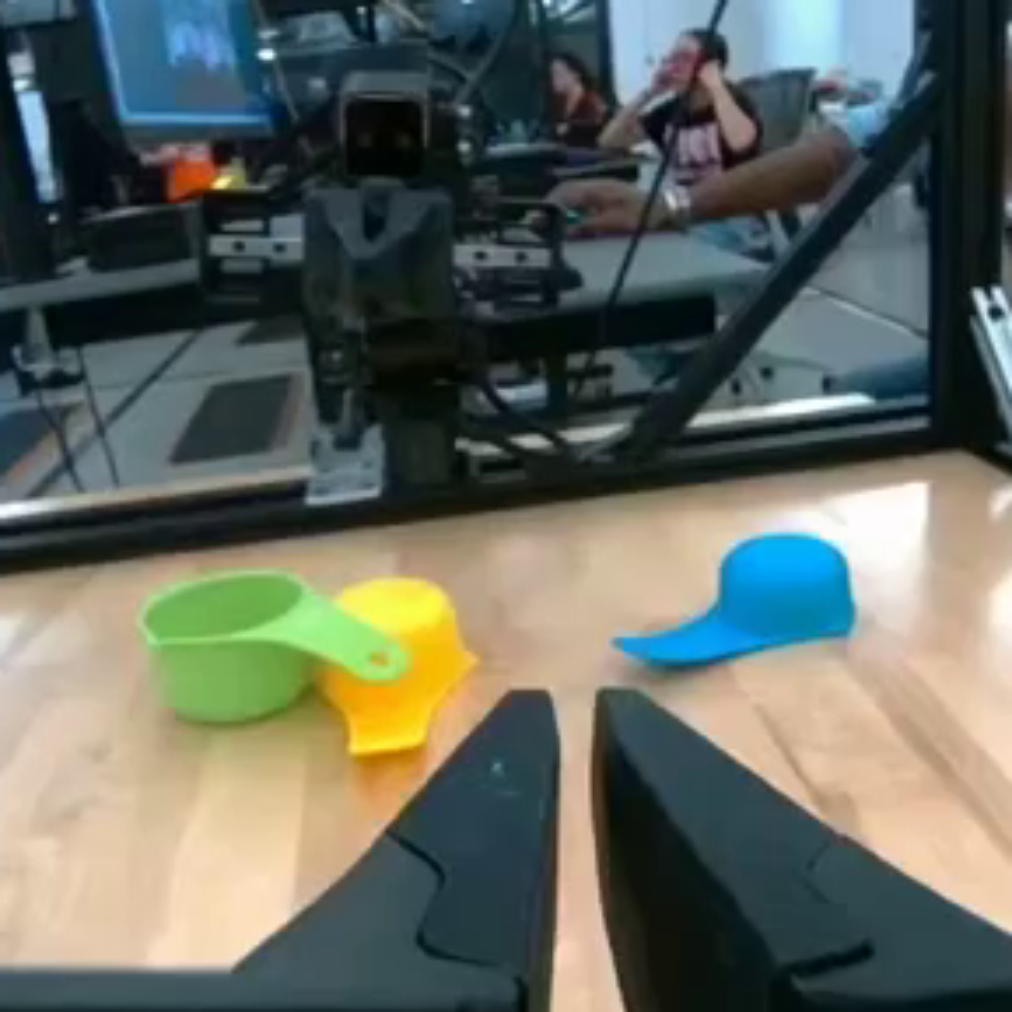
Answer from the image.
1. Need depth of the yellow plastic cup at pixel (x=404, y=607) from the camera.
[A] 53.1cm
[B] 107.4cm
A
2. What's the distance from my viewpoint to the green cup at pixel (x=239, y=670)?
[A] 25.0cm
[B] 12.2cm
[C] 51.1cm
C
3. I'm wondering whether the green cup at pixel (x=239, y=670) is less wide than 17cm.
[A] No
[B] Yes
B
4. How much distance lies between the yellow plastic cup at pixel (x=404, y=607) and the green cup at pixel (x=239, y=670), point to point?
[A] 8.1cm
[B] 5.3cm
A
